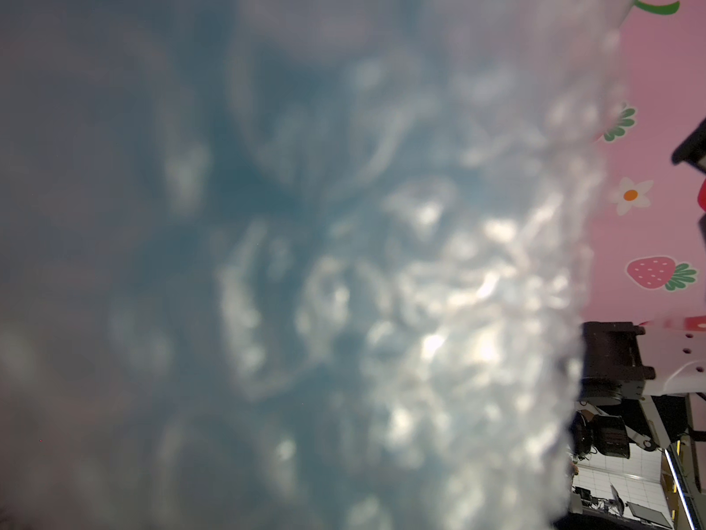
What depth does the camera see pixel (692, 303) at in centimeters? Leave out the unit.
59.5
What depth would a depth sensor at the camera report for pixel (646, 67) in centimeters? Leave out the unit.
45.8
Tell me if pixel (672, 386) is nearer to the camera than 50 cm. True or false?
true
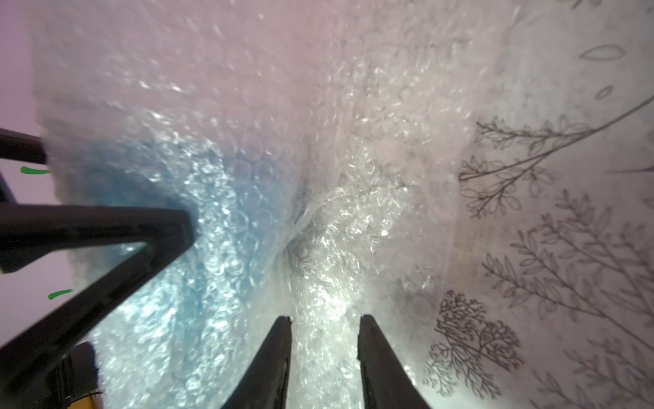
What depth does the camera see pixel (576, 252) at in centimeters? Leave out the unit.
7.6
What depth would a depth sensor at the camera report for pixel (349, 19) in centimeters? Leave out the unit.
12.0
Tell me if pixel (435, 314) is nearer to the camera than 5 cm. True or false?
false
